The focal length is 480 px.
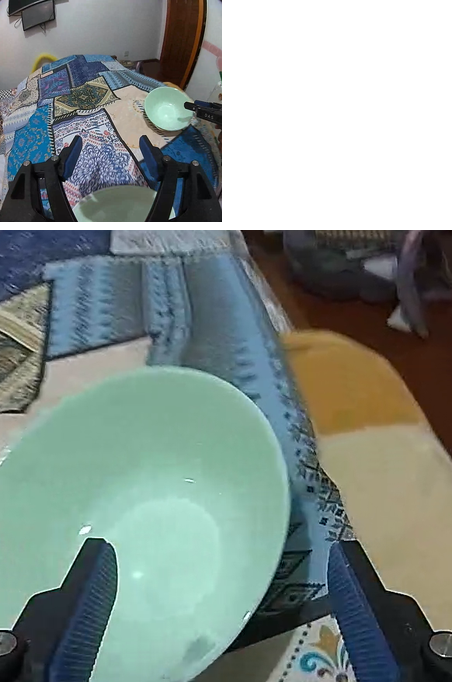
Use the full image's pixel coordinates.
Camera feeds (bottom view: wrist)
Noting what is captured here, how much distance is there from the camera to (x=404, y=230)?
1153 mm

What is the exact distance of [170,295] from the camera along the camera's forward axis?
0.41 meters

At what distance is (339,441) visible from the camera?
0.644 feet

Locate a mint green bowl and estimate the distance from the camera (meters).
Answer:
(132, 520), 0.224 meters

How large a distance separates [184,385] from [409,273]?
45.67 inches

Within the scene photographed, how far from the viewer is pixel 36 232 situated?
0.49 m

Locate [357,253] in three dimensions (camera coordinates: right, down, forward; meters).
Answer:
(0.357, -0.542, 1.180)

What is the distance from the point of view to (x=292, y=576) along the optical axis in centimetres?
17.4

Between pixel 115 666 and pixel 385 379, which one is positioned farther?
pixel 385 379

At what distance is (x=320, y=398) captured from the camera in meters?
0.21

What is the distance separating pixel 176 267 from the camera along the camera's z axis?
0.44 metres

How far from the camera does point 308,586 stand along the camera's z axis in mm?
171

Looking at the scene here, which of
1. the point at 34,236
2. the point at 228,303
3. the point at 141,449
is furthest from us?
the point at 34,236

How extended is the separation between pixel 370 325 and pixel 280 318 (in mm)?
1050

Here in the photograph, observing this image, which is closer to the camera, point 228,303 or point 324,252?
point 228,303

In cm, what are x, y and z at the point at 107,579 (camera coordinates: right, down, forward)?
(-2.8, 2.9, 10.8)

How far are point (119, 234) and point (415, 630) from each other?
1.675 ft

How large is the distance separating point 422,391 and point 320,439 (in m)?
1.01

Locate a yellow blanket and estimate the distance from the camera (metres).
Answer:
(381, 449), 0.194 metres
